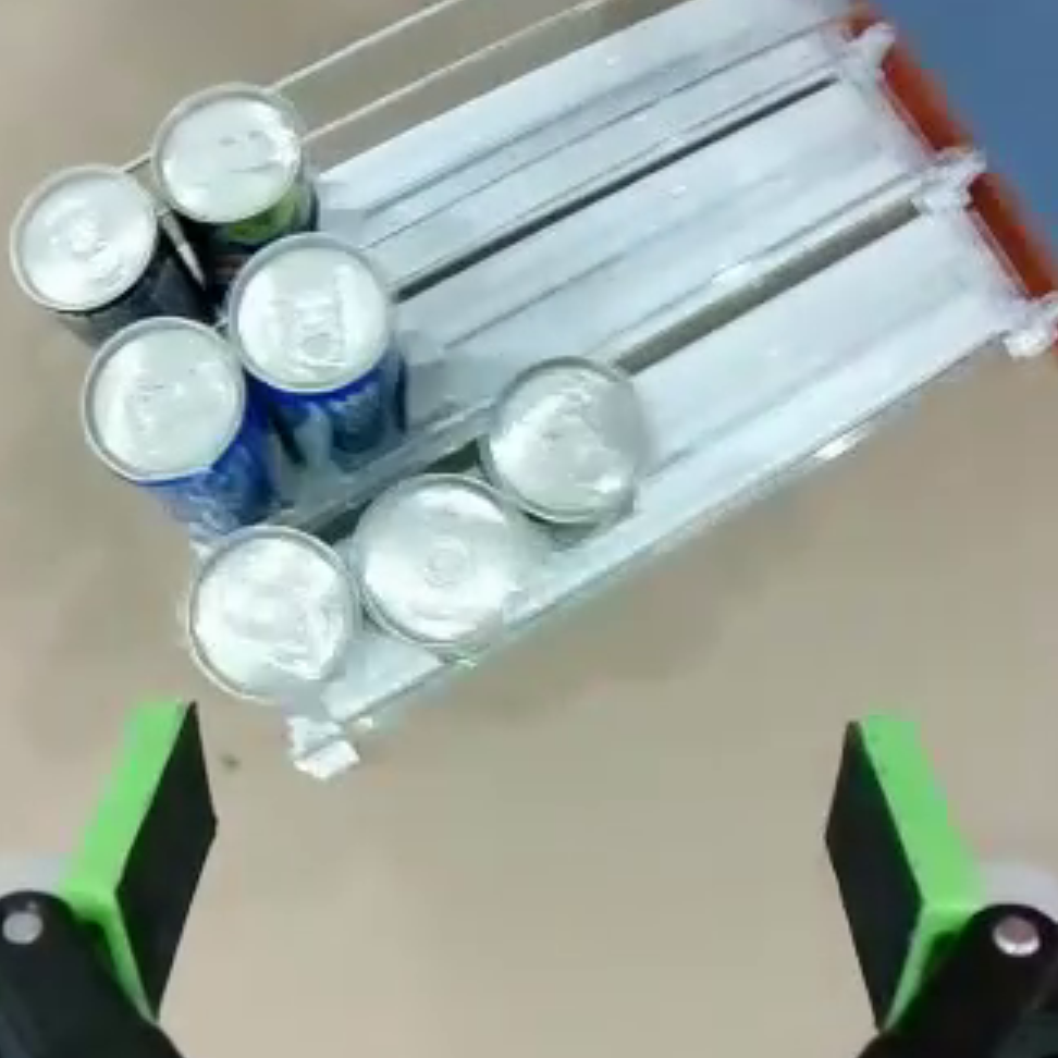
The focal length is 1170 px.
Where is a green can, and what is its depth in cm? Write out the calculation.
Pixel: (230, 145)
Opposite edges: (174, 213), (303, 144)
Size in pixels = √((303 - 174)² + (213 - 144)²) = 146 px
Physical size ≈ 5.0 cm
Depth = focal length · physical size / size in pixels = 1170 · 5.0 / 146 = 40.1 cm
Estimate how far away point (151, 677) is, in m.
0.467
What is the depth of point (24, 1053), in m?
0.090
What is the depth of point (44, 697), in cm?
46.3
